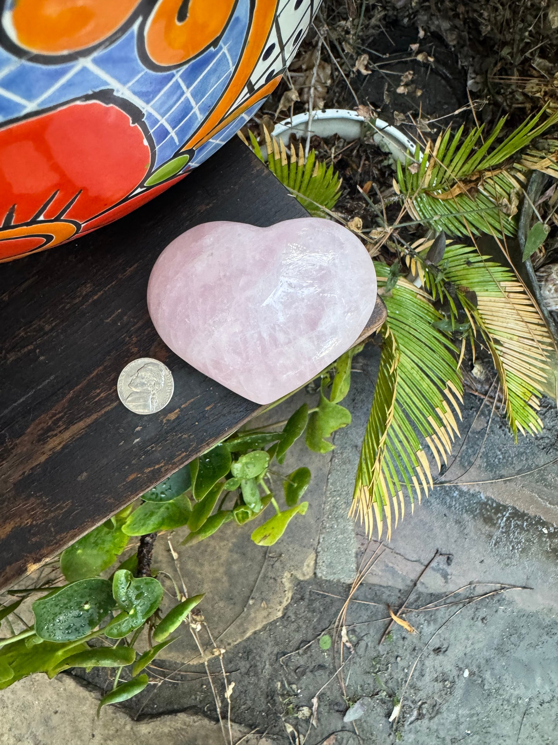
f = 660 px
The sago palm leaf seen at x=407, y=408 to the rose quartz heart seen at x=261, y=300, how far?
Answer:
11.8 cm.
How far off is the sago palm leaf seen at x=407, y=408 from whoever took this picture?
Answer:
33.7 cm.
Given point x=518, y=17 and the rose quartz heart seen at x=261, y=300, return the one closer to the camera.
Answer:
The rose quartz heart seen at x=261, y=300.
